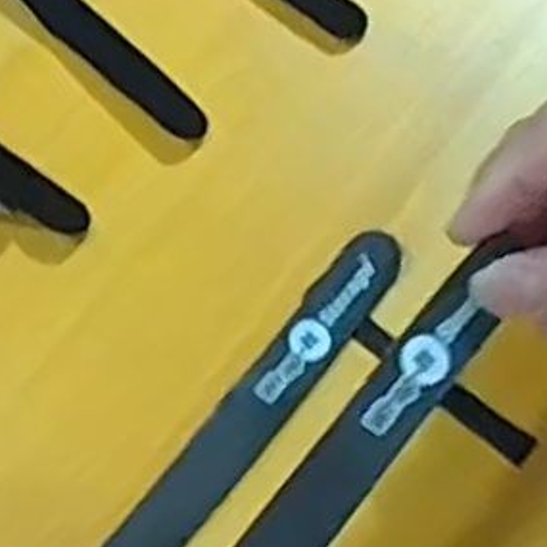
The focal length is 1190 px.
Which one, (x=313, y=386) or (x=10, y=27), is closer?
(x=313, y=386)

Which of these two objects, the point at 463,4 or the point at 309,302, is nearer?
the point at 309,302

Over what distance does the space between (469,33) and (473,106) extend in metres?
0.030

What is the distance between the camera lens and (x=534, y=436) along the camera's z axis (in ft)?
1.225

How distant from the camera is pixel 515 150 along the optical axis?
315 millimetres

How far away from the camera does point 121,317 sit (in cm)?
40.1

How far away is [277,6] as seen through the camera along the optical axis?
432mm

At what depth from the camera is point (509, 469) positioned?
14.53 inches

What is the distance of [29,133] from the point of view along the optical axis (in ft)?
1.375

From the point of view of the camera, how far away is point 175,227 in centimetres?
40.7

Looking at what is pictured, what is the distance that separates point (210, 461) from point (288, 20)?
0.161 m

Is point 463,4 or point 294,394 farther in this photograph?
point 463,4

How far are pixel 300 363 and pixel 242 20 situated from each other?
0.132 m

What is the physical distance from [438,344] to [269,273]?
9.1cm

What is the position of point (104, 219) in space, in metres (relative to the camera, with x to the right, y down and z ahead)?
(-0.058, -0.018, 0.406)

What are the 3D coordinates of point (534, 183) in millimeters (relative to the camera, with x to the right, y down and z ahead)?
(69, -24, 316)

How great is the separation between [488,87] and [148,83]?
12.3cm

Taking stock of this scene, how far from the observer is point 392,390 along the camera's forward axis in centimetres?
32.7

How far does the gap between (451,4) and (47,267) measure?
17.7 centimetres

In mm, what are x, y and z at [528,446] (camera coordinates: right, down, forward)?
(77, 52, 372)

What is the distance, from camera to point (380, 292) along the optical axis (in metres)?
0.391
